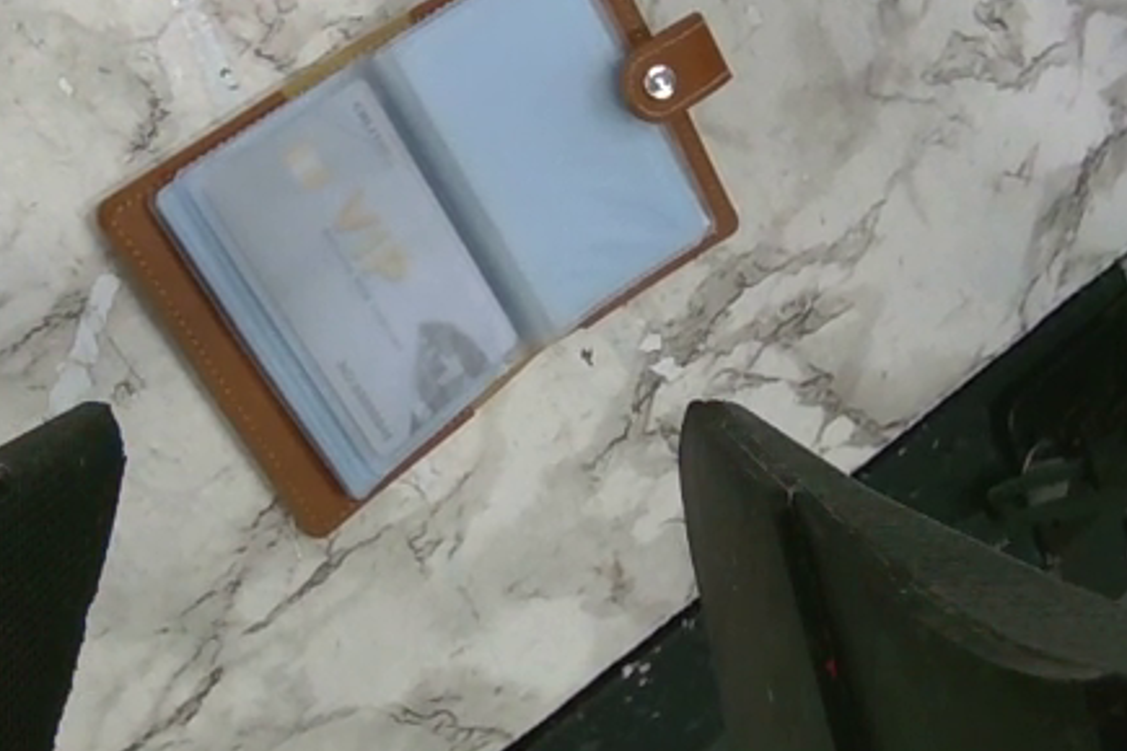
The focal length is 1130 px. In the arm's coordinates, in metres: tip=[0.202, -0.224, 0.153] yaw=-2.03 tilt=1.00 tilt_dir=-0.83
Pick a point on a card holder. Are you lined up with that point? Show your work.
Card holder: at (462, 187)
Going straight down, the gripper lands at: (130, 376)
Gap right in the picture ~ 0.085 m
Gap up in the picture ~ 0.050 m
Picture right, in the arm's axes = (cos(yaw), sin(yaw)) = (cos(-2.03), sin(-2.03)) = (-0.443, -0.896)
Picture up, in the arm's axes = (-sin(yaw), cos(yaw)) = (0.896, -0.443)
Move = gap right * picture right + gap up * picture up = 0.085 * (-0.443, -0.896) + 0.050 * (0.896, -0.443) = (0.007, -0.098) m
Goal = tip + move = (0.202, -0.224) + (0.007, -0.098) = (0.209, -0.322) m
Distance to move = sqrt(0.007**2 + (-0.098)**2) = 0.098 m
Lined up (within 0.02 m)? 0.098 >= 0.02, so no
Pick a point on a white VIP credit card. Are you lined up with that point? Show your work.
White VIP credit card: at (332, 221)
Going straight down, the gripper lands at: (130, 376)
Gap right in the picture ~ 0.048 m
Gap up in the picture ~ 0.039 m
Picture right, in the arm's axes = (cos(yaw), sin(yaw)) = (cos(-2.03), sin(-2.03)) = (-0.443, -0.896)
Picture up, in the arm's axes = (-sin(yaw), cos(yaw)) = (0.896, -0.443)
Move = gap right * picture right + gap up * picture up = 0.048 * (-0.443, -0.896) + 0.039 * (0.896, -0.443) = (0.014, -0.060) m
Goal = tip + move = (0.202, -0.224) + (0.014, -0.060) = (0.216, -0.284) m
Distance to move = sqrt(0.014**2 + (-0.060)**2) = 0.062 m
Lined up (within 0.02 m)? 0.062 >= 0.02, so no
